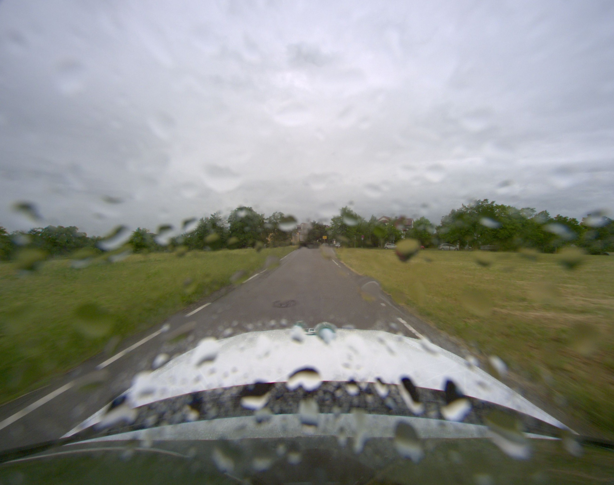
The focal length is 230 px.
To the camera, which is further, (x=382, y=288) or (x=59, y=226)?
(x=59, y=226)

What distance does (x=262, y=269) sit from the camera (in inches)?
569

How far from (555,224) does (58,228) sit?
9541 cm

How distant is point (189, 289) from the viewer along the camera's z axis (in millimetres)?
7110

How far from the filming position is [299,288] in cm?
786

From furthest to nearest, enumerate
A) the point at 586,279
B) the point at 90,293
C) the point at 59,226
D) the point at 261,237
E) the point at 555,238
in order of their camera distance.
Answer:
the point at 261,237 → the point at 59,226 → the point at 555,238 → the point at 586,279 → the point at 90,293

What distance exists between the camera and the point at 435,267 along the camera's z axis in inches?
498

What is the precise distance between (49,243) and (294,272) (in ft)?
194

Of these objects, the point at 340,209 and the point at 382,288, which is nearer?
the point at 382,288

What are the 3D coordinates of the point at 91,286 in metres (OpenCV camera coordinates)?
(-6.13, 1.26, 6.40)

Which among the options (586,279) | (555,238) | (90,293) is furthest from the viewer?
(555,238)

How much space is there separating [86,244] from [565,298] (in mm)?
69014

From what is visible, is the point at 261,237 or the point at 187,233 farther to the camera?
the point at 261,237

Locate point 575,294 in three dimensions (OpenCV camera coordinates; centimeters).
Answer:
(710, 142, 618)

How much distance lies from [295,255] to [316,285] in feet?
57.3

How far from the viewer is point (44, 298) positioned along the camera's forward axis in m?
6.15

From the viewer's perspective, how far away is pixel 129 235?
183ft

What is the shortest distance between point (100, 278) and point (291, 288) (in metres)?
7.87

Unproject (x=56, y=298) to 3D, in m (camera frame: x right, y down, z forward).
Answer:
(-6.40, 1.41, 5.76)

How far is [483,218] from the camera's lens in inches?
1797

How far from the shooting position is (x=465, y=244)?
61.3 metres

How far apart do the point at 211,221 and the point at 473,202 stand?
187 feet

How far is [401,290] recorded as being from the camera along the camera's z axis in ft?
22.8
